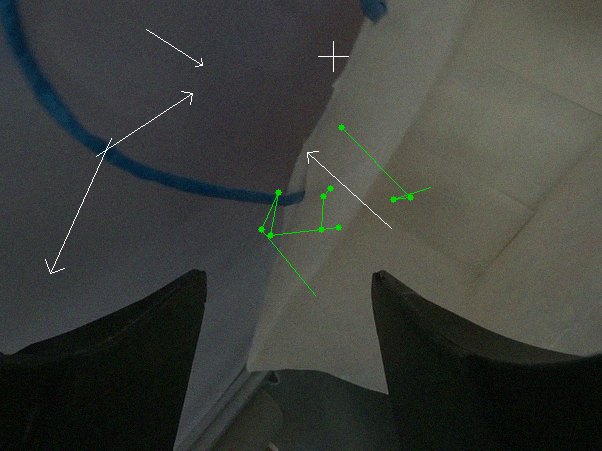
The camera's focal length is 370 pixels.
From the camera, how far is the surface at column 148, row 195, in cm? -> 15.6 cm
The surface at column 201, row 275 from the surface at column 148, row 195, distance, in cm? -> 4.4 cm
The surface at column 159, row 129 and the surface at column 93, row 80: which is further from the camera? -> the surface at column 159, row 129
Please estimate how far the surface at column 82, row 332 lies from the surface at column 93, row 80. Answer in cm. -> 7.1 cm
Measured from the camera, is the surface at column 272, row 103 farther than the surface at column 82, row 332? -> yes
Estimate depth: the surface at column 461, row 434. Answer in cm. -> 6.8 cm
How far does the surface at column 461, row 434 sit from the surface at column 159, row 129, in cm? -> 13.3 cm
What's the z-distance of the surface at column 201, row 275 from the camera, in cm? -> 14.1 cm
